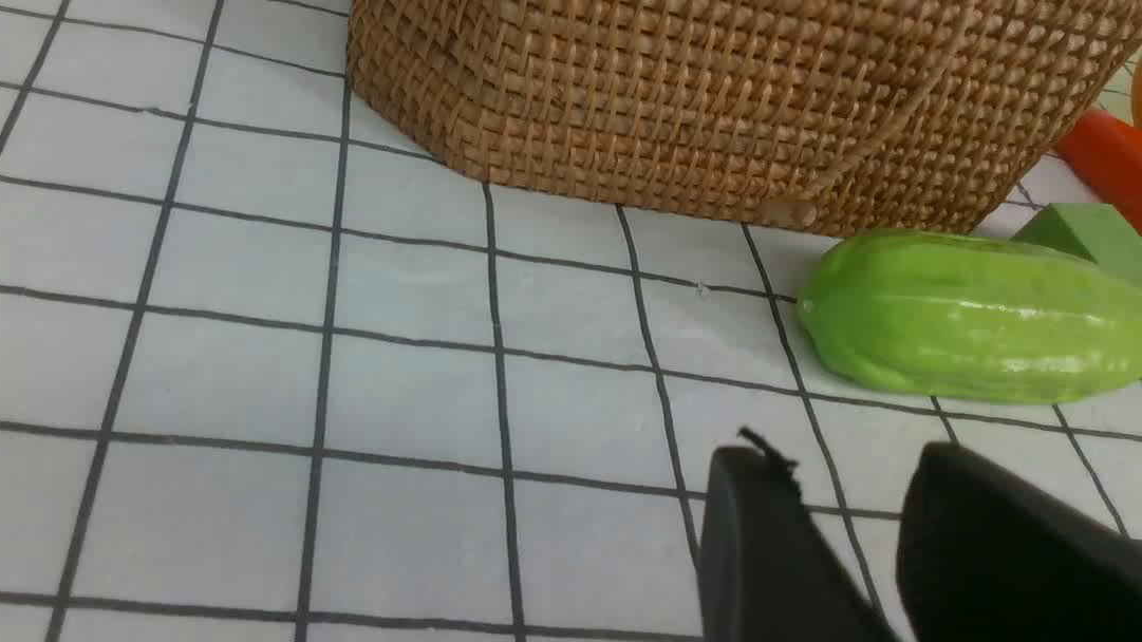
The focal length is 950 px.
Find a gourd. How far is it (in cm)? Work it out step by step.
Position in the image: (974, 316)
Edges: (963, 397), (978, 237)
Size in the image = √((978 − 963)² + (397 − 237)²) = 161 px
Real size ≈ 4.8 cm
Depth = focal length × real size / size in the image = 950 × 4.8 / 161 = 28.3 cm
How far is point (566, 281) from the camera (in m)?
0.297
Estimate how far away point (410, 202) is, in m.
0.303
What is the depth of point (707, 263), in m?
0.322
